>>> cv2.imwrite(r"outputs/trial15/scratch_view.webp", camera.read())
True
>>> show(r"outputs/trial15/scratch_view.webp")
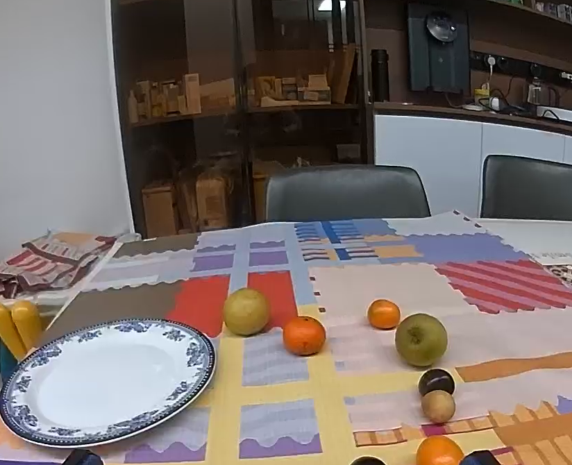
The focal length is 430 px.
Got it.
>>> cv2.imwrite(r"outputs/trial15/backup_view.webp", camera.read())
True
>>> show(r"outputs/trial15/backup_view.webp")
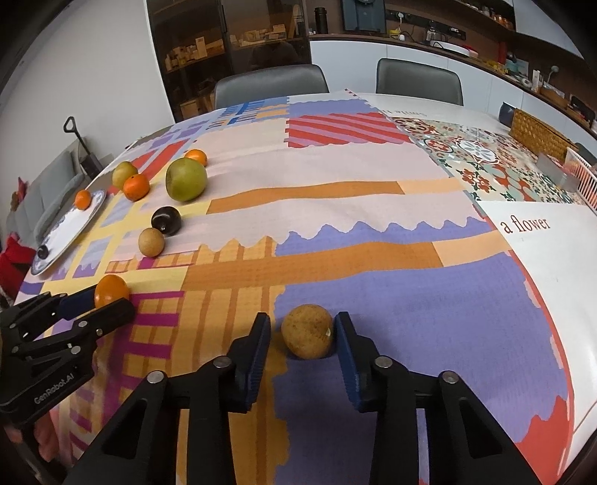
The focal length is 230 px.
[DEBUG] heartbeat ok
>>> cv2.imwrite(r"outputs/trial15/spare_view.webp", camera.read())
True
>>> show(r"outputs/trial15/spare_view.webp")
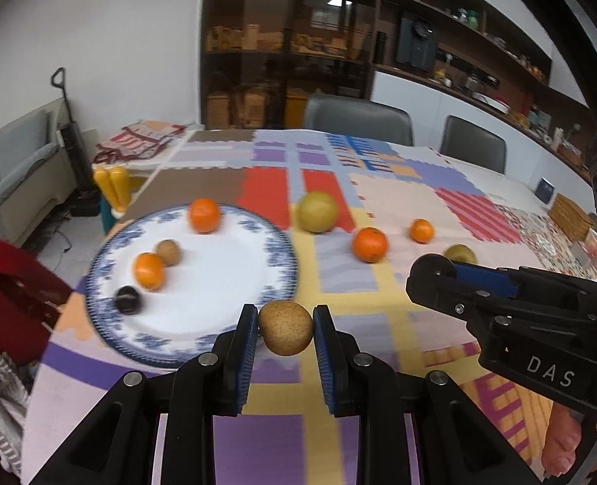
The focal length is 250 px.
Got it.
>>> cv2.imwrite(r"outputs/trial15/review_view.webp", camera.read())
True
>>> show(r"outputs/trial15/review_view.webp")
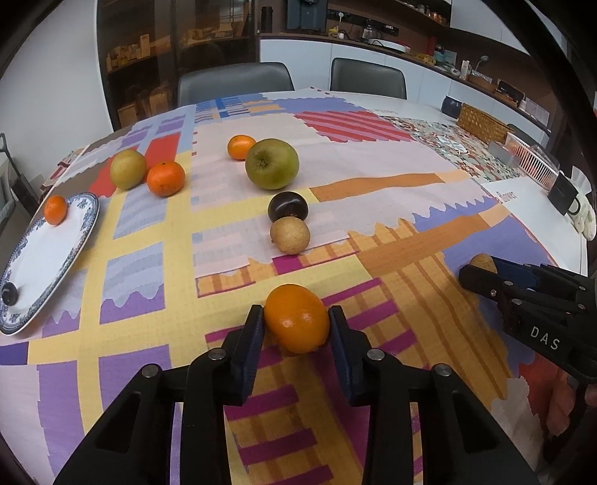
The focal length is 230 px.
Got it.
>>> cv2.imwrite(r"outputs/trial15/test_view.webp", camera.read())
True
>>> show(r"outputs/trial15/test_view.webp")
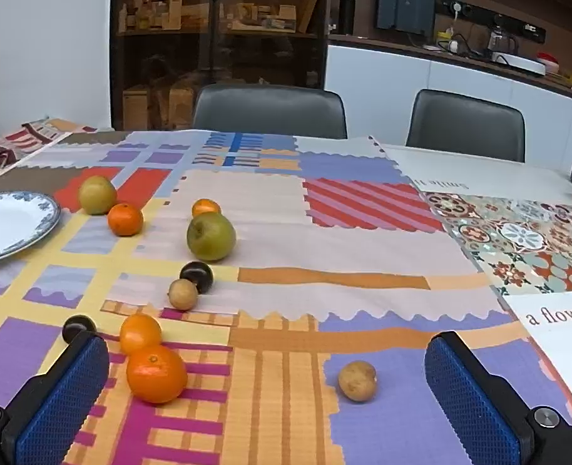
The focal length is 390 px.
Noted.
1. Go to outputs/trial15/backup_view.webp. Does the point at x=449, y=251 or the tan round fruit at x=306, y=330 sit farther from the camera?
The point at x=449, y=251.
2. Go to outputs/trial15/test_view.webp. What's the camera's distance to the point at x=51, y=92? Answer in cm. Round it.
About 160 cm.
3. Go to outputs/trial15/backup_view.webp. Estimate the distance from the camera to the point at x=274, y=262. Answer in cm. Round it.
About 16 cm.
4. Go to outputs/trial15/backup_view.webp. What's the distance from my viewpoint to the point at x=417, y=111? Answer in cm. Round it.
About 41 cm.
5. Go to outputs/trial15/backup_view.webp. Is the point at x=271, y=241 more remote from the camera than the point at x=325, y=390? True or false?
True.
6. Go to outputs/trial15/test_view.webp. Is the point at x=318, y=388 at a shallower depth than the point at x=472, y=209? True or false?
True.
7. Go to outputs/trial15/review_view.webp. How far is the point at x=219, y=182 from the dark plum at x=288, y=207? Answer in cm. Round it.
About 10 cm.
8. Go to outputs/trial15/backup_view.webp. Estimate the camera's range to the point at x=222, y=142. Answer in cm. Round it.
About 34 cm.
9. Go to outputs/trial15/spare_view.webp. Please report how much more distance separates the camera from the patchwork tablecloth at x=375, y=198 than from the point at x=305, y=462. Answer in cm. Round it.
About 27 cm.
